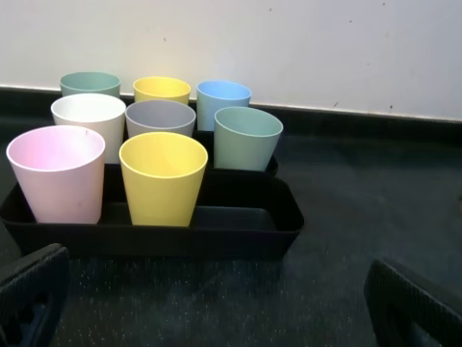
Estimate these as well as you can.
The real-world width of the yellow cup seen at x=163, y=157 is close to 6 cm.
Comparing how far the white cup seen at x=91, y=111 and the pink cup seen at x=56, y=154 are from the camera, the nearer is the pink cup.
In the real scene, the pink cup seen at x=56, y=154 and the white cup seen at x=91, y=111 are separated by 9 cm, point to point.
